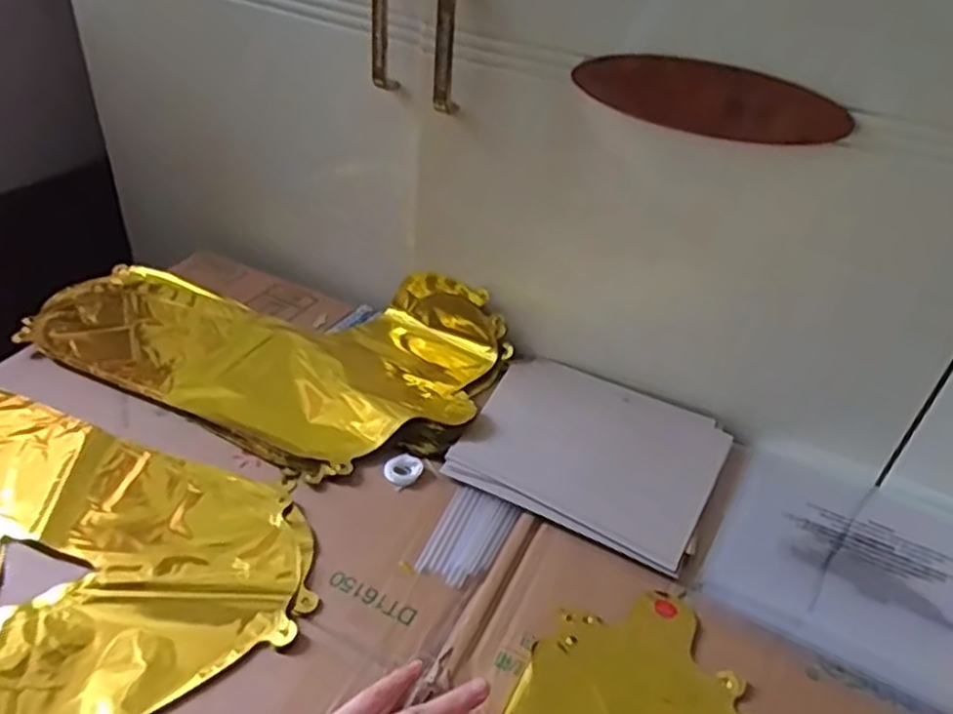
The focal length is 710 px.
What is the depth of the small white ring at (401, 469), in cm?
55.6
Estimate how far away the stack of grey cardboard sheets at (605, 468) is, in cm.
58.9
